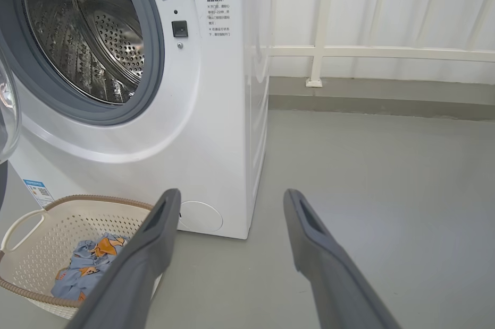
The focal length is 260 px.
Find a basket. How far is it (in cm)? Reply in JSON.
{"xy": [81, 216], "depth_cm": 58.2}
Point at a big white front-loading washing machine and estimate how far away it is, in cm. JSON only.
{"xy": [173, 45], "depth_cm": 37.6}
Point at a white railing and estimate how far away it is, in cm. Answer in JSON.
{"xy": [317, 50], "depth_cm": 106.9}
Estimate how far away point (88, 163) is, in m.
0.54
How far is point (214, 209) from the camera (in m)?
0.53
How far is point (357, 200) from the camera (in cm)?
67.5
